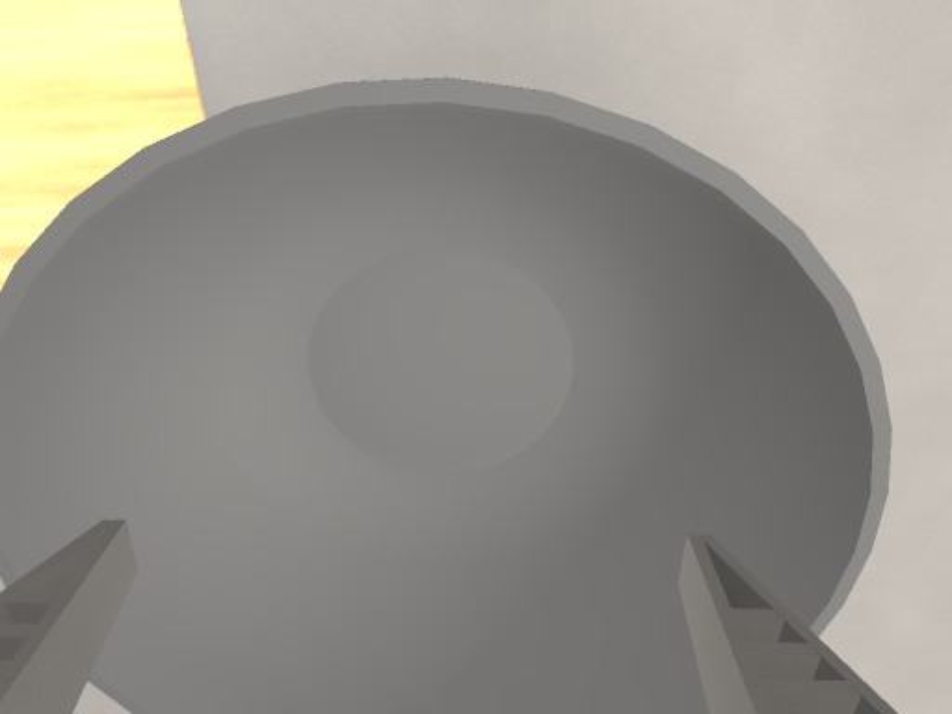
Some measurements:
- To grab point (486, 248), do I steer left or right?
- Right.
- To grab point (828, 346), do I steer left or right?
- Right.
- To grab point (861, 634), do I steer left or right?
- Right.
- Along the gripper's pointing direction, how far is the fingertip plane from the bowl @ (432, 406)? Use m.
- 0.069 meters.
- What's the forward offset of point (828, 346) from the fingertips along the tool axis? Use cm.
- 2.1 centimeters.
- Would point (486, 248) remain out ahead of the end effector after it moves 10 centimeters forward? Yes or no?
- No.
